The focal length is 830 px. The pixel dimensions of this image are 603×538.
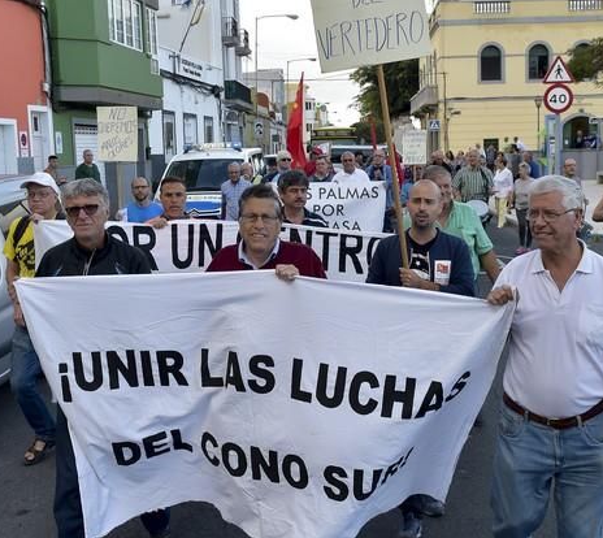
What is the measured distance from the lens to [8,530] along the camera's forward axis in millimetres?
4624

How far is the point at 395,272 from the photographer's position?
4.51 metres

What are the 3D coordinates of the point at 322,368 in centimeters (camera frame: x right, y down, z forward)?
(9, 43, 364)

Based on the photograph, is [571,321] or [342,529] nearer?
[571,321]

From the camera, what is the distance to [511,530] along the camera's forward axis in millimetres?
3412

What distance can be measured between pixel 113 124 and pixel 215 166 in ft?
21.6

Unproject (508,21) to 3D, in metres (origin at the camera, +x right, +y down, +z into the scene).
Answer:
(12.97, -15.52, 51.29)

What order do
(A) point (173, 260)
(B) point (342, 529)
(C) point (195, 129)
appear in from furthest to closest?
(C) point (195, 129), (A) point (173, 260), (B) point (342, 529)

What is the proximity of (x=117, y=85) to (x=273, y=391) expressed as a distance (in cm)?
2160

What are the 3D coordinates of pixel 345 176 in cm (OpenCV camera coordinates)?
(66, -141, 1255)

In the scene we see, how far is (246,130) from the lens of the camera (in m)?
56.4

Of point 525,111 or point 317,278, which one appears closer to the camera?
point 317,278

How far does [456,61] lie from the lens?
2053 inches

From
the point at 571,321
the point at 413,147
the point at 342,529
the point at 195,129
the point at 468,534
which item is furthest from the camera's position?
the point at 195,129

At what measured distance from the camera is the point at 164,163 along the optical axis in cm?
3065

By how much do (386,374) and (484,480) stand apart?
179cm

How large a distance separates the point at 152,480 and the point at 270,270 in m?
1.16

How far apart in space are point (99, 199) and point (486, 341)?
6.40 ft

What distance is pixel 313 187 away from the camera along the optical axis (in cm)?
1128

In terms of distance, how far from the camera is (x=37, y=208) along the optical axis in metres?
5.76

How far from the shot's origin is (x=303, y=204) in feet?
22.5

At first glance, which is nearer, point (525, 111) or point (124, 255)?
point (124, 255)

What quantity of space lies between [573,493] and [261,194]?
1.92 m
